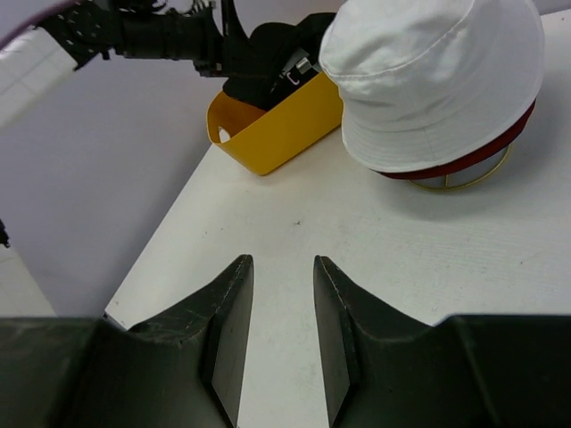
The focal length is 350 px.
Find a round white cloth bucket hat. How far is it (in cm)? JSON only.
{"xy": [428, 71], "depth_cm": 29.9}
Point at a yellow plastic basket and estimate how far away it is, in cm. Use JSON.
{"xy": [285, 125], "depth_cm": 59.9}
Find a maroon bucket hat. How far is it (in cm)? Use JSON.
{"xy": [455, 164], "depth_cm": 36.7}
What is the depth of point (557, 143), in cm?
40.2
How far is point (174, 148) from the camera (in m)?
0.876
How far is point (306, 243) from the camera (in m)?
0.534
